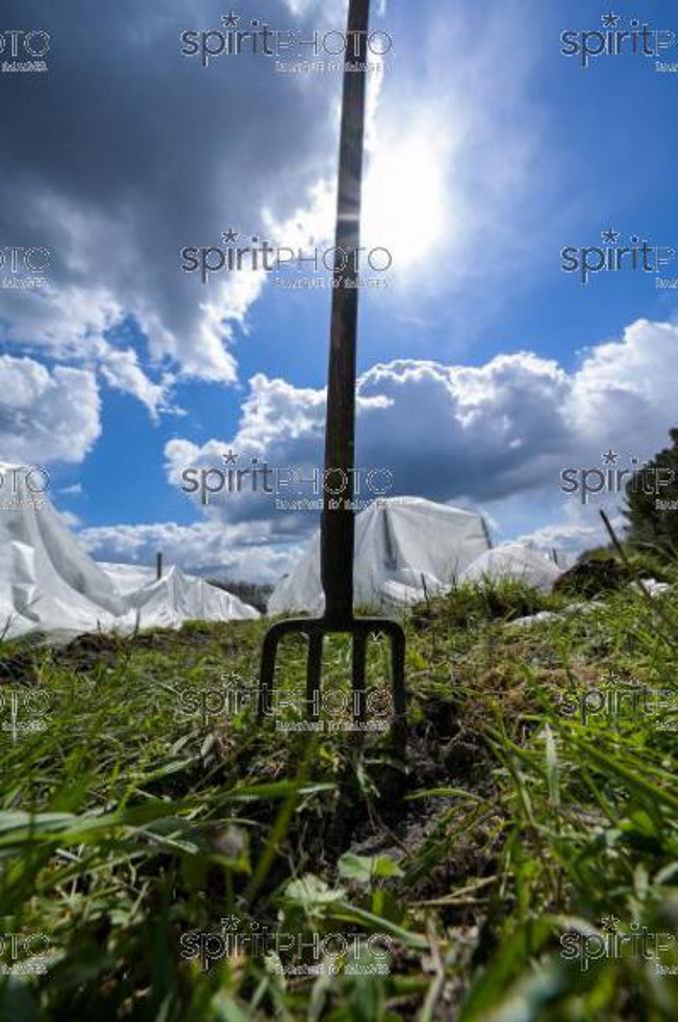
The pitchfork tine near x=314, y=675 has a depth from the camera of 89.6 cm.
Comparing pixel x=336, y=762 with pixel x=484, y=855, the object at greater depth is pixel x=336, y=762.
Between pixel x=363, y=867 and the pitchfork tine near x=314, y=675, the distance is 35.9 cm.
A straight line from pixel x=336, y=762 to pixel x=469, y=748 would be 15.6 cm long.
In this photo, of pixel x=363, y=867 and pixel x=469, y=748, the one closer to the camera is pixel x=363, y=867.
